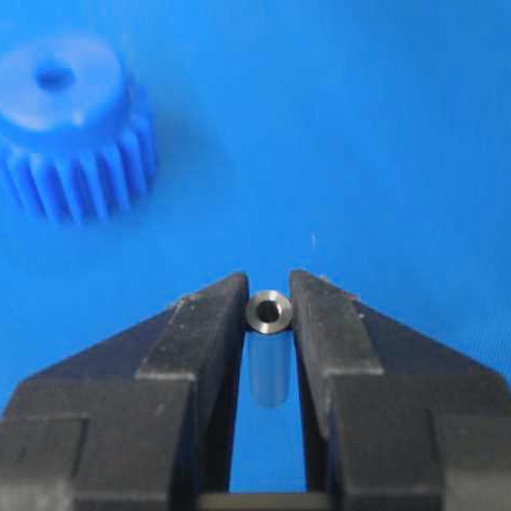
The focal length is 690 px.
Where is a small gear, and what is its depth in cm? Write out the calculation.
Position in the image: (68, 135)
Endpoints: (29, 44), (109, 216)
Apparent size = sqrt((109 - 29)**2 + (216 - 44)**2) = 190 px
Actual size ~ 7.0 cm
Distance from the camera = focal length * actual size / apparent size = 690 * 7.0 / 190 = 25.4 cm
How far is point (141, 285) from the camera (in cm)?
25.4
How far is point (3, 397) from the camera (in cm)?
22.7
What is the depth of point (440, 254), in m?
0.267
